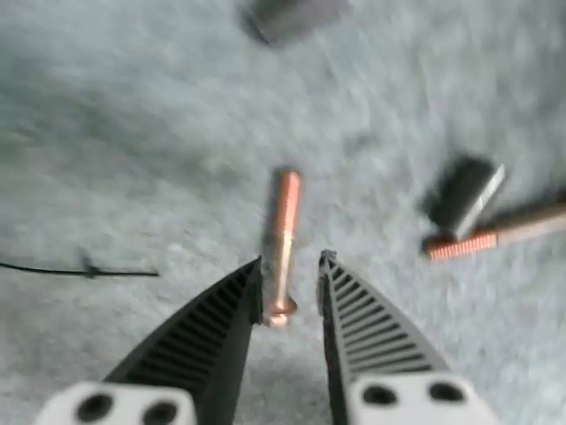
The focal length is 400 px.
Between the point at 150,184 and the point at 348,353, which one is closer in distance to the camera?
the point at 348,353

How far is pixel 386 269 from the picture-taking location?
188 mm

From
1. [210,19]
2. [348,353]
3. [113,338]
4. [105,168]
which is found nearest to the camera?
[348,353]

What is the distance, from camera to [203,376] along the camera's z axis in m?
0.083

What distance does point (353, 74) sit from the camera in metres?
0.166

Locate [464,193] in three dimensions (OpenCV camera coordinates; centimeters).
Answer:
(7.4, -0.7, 16.5)

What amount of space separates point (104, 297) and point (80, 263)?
2.1cm

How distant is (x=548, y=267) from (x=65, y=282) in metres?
0.233

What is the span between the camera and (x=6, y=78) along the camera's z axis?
17.8 centimetres

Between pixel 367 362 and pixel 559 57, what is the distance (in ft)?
0.494

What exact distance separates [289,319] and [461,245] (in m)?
0.087

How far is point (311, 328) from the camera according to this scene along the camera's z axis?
0.658ft

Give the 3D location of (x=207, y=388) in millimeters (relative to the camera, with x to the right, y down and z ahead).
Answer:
(-15, 35, 80)

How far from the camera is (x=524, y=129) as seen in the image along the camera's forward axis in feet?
0.544

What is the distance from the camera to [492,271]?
18.4cm

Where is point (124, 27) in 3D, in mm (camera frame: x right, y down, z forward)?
(-67, -77, 169)

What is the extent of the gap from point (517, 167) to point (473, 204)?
1.09 inches

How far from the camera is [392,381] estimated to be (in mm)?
74

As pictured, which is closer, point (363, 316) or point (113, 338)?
point (363, 316)

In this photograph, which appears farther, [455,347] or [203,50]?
[455,347]

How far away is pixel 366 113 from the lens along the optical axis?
0.169m

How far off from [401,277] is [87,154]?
15.8cm

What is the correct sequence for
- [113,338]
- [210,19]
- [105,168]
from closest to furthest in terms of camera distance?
[210,19] → [105,168] → [113,338]
